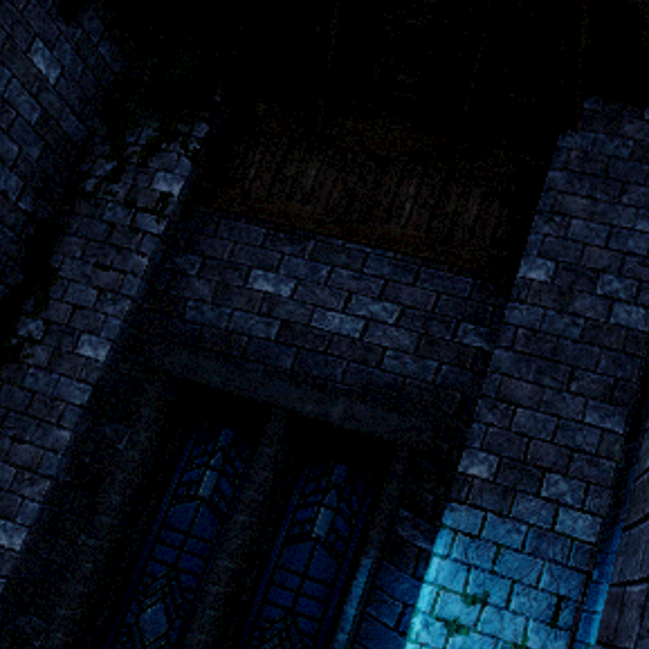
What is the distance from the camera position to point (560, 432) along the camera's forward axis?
15.4ft

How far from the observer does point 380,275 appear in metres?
5.71

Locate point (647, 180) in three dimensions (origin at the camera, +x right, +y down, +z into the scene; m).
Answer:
(2.40, -1.04, 5.21)

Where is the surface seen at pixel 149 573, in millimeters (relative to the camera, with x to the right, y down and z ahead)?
(-1347, 1962, 5600)

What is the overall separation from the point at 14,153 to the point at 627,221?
4.68 m

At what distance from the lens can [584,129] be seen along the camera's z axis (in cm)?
548

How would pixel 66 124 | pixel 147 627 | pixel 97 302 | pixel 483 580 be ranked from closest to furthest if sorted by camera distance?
pixel 483 580
pixel 147 627
pixel 97 302
pixel 66 124

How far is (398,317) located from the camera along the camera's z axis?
5549 millimetres

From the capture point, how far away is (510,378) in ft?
16.1

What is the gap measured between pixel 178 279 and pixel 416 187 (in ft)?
6.90

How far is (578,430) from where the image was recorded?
4.67 m

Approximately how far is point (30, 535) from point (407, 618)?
282cm

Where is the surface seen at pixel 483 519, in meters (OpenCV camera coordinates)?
(1.06, 1.29, 4.59)

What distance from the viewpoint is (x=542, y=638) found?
4250 mm

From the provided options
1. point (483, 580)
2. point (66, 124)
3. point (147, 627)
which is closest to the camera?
point (483, 580)

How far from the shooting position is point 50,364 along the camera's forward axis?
5.72 meters

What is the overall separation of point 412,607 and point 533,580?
2.86ft

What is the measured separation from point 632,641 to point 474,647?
2876 millimetres

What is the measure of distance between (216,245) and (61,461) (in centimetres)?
210

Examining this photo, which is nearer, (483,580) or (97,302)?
(483,580)

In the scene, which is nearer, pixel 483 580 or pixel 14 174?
pixel 483 580

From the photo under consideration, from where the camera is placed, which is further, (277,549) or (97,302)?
(97,302)

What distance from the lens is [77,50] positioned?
6.23m
